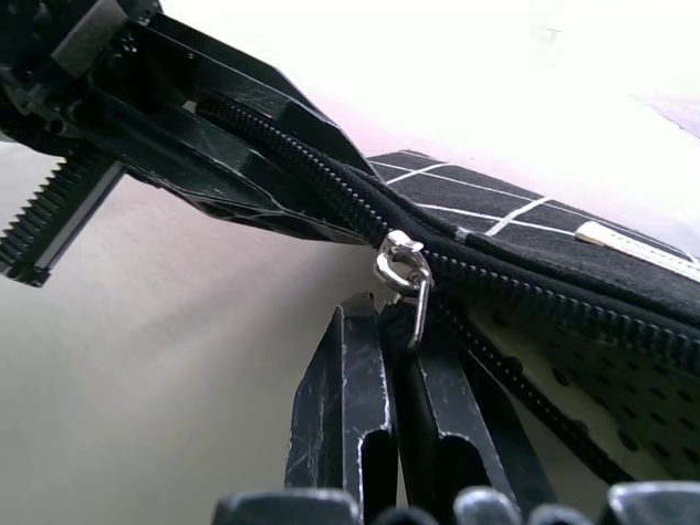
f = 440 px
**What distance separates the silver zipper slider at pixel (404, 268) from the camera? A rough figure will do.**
roughly 3 in

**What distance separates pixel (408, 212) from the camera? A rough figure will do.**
roughly 3 in

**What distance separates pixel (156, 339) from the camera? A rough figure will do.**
roughly 7 in

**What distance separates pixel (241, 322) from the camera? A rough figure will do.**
roughly 7 in

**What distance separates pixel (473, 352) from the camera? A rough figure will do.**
roughly 3 in

